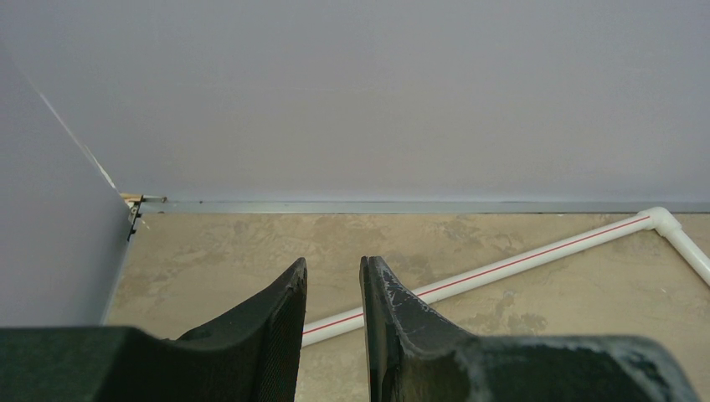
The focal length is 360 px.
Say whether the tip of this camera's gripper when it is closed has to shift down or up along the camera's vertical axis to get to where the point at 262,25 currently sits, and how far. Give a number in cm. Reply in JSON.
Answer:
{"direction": "up", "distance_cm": 20.2}

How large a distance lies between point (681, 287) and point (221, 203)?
2.453ft

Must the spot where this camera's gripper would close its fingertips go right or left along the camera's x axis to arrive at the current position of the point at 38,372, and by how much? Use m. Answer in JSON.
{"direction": "left", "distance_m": 0.020}

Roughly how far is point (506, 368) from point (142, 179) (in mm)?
610

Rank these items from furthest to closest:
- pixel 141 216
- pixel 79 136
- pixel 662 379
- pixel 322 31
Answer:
pixel 141 216
pixel 79 136
pixel 322 31
pixel 662 379

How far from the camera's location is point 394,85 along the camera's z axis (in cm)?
42.1

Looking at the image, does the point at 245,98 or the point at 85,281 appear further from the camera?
the point at 85,281

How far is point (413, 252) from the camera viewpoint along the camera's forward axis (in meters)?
0.56

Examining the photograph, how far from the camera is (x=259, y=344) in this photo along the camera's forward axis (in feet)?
0.21

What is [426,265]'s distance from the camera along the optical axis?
547 millimetres

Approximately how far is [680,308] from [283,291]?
69.1cm

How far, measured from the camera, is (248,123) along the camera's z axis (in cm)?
45.8

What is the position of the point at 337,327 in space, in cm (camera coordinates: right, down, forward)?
(-3.0, 16.1, 47.2)

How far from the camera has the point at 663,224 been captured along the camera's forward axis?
0.60 metres

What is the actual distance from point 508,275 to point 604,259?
0.18m

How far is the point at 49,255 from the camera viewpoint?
413 millimetres

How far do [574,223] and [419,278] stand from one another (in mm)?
304

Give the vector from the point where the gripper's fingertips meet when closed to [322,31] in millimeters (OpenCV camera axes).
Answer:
(-30, -200, 215)

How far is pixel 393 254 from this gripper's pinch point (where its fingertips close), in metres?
0.41

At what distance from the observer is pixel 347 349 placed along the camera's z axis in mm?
469

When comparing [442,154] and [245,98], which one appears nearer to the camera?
[245,98]

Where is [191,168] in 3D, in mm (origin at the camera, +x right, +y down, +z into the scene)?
(-247, -52, 522)

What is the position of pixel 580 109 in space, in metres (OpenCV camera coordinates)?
(0.290, -0.125, 0.469)

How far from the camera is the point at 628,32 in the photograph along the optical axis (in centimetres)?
38.5

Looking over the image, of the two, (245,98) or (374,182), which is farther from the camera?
(374,182)

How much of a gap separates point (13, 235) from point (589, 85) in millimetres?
669

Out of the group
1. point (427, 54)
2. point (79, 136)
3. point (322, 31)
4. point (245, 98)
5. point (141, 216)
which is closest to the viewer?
point (322, 31)
